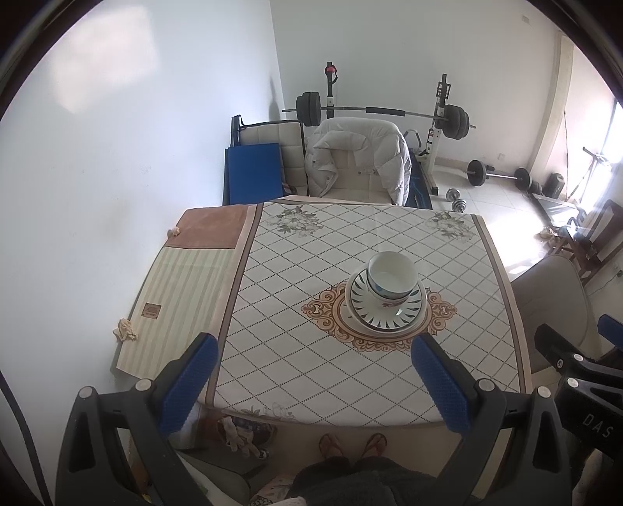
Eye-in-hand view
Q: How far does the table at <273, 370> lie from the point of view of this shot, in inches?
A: Estimated at 20.2 inches.
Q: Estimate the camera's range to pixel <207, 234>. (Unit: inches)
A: The camera is 31.4 inches from pixel <207, 234>.
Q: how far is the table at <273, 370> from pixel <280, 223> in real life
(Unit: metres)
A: Roughly 0.480 metres.
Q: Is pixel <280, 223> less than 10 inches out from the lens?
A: no
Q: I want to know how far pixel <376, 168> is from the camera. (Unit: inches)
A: Looks like 47.5 inches.
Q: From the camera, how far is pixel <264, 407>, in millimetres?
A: The depth is 459 millimetres.
